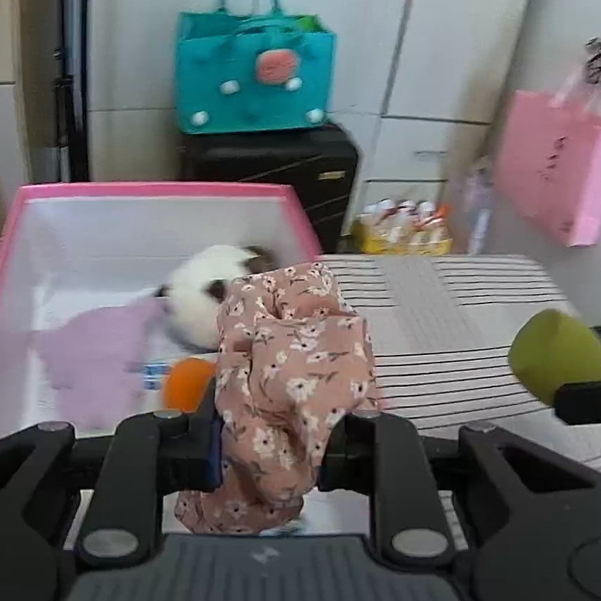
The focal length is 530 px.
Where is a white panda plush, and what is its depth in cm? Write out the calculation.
Pixel: (194, 293)
Edge pixels: (175, 335), (238, 247)
Apparent size = √((238 - 175)² + (335 - 247)²) = 108 px
True size ≈ 7.9 cm
Distance = focal length × true size / apparent size = 530 × 7.9 / 108 = 38.8 cm
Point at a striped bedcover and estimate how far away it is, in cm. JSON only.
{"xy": [445, 318], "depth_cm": 47.7}
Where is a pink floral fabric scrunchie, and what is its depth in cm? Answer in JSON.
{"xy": [295, 353], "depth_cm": 12.0}
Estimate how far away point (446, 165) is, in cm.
137.0
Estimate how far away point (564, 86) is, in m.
0.961
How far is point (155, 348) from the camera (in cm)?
39.5
